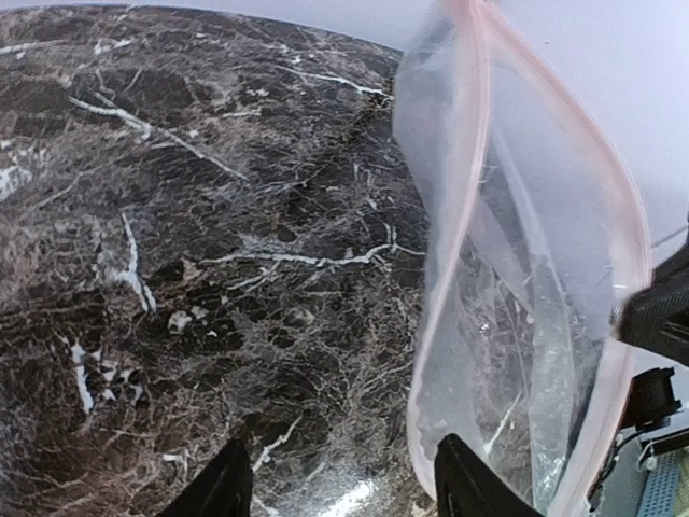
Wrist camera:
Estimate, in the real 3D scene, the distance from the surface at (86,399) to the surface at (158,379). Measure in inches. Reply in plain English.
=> The vector from the surface at (86,399) to the surface at (158,379) has a length of 1.8 in.
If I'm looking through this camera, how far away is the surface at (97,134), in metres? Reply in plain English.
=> The camera sees the surface at (97,134) at a depth of 0.229 m.
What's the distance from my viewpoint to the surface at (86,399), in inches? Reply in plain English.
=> Along the camera's viewing axis, the surface at (86,399) is 6.3 in out.
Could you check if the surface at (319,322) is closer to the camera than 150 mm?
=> No.
